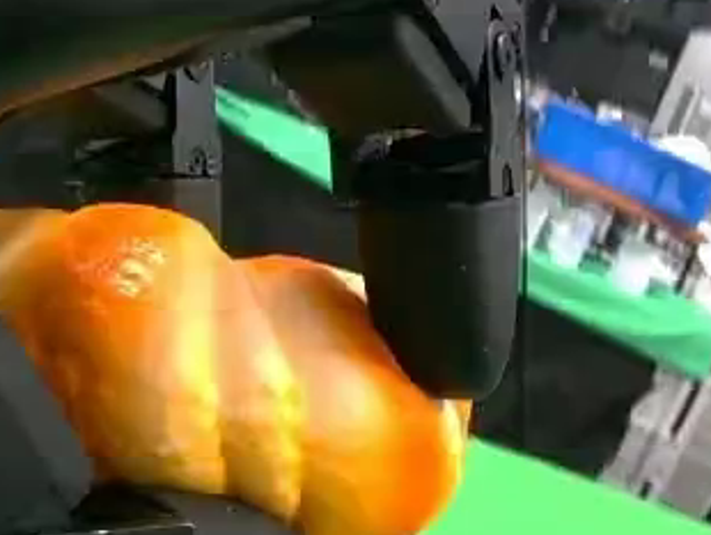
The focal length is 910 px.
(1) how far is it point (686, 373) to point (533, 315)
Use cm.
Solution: ~20.0 centimetres
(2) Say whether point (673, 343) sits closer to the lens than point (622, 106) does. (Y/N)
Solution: Y
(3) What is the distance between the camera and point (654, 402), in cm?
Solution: ~106.2 centimetres
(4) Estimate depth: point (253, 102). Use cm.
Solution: ~105.9 centimetres
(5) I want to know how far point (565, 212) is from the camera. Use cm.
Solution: ~105.4 centimetres
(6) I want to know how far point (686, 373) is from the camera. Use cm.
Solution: ~104.5 centimetres
